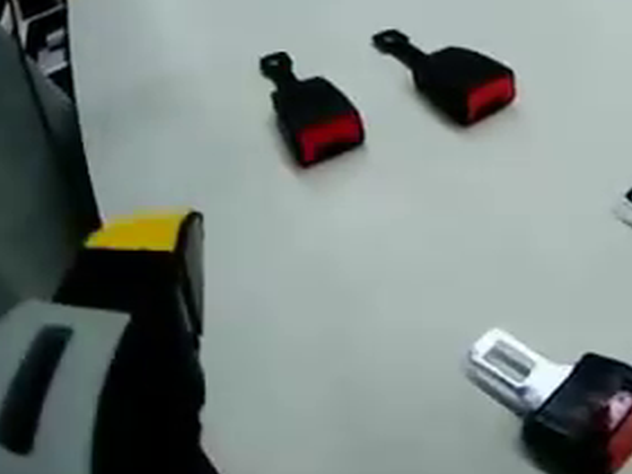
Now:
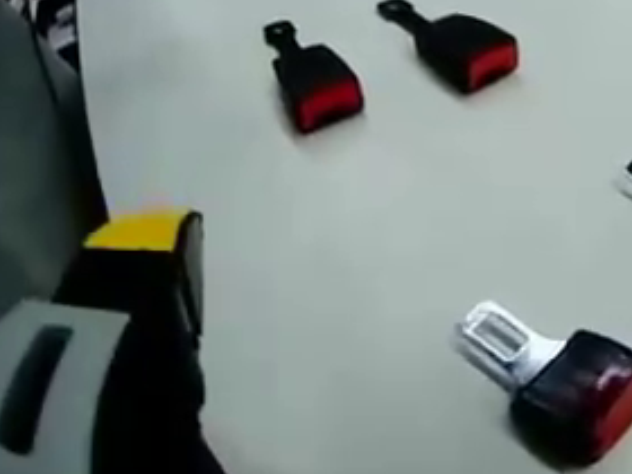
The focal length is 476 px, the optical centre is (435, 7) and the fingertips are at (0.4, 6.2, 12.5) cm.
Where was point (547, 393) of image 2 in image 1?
[559, 416]
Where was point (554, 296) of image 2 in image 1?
[559, 321]
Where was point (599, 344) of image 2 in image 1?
[607, 366]
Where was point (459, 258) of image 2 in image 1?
[463, 283]
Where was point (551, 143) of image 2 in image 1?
[550, 172]
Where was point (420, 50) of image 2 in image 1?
[418, 83]
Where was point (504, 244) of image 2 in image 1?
[508, 273]
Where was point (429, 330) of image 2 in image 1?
[438, 357]
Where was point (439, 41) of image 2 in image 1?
[436, 74]
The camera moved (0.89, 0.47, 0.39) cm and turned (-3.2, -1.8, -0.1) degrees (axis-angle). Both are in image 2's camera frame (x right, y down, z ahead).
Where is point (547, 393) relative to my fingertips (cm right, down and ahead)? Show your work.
Match in image 1: (559, 416)
Lens distortion: too large to triangulate
Estimated depth ≈ 12.5 cm
Right of the camera ≈ 4.0 cm
Down from the camera ≈ 13.9 cm
From the fingertips = (right, down, depth) - fingertips = (4.0, 13.9, 12.5) - (0.4, 6.2, 12.5) = (3.6, 7.7, 0.0) cm
If I closed now, would that point be between the fingertips? no
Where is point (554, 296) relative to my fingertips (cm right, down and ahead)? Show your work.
Match in image 1: (559, 321)
Lens distortion: too large to triangulate
Estimated depth ≈ 19.0 cm
Right of the camera ≈ 5.6 cm
Down from the camera ≈ 13.7 cm
From the fingertips = (right, down, depth) - fingertips = (5.6, 13.7, 19.0) - (0.4, 6.2, 12.5) = (5.2, 7.5, 6.5) cm
If I closed now, would that point be between the fingertips? no
